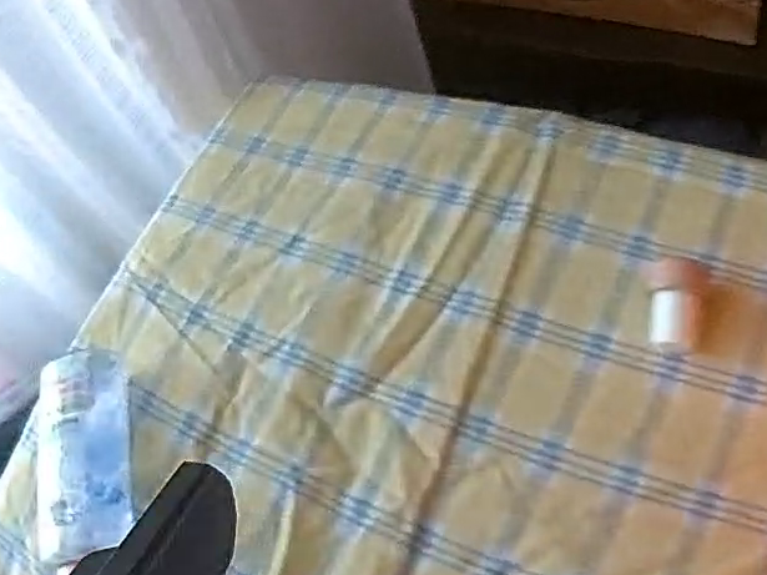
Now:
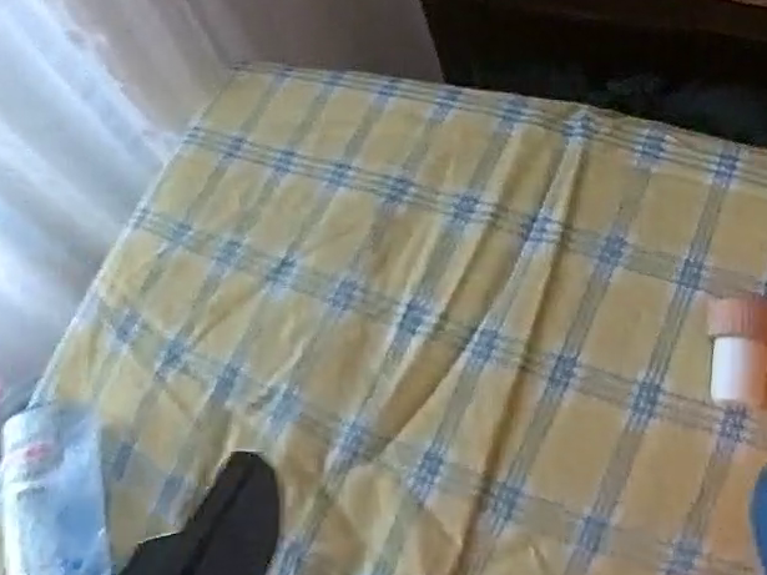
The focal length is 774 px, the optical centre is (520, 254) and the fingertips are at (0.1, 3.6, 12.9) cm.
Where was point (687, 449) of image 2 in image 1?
[631, 387]
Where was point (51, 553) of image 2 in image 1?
[79, 478]
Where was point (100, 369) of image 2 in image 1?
[130, 327]
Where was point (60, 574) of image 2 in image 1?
[85, 498]
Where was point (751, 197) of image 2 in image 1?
[692, 186]
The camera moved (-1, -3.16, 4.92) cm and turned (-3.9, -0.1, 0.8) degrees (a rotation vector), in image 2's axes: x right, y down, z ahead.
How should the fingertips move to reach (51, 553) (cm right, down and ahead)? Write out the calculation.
Match in image 1: (79, 478)
Lens distortion: too large to triangulate
Depth ≈ 20.9 cm
Right of the camera ≈ -15.6 cm
Down from the camera ≈ 9.9 cm
Offset = (right, down, depth) - fingertips = (-15.6, 9.9, 20.9) - (0.1, 3.6, 12.9) = (-15.7, 6.3, 8.0) cm
Would closing now pinch that exact spot? no
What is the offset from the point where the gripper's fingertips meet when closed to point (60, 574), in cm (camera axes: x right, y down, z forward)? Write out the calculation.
Match in image 1: (85, 498)
Lens distortion: too large to triangulate
Depth ≈ 20.5 cm
Right of the camera ≈ -15.1 cm
Down from the camera ≈ 10.5 cm
Offset = (right, down, depth) - fingertips = (-15.1, 10.5, 20.5) - (0.1, 3.6, 12.9) = (-15.2, 6.9, 7.6) cm
Would closing now pinch that exact spot? no
